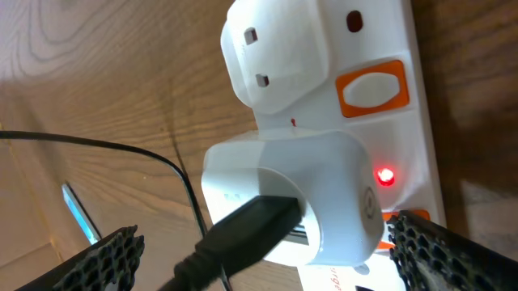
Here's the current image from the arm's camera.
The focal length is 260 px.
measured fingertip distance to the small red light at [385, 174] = 5.3 cm
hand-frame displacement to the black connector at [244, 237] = left: 0.3 cm, then up: 2.4 cm, then back: 2.4 cm
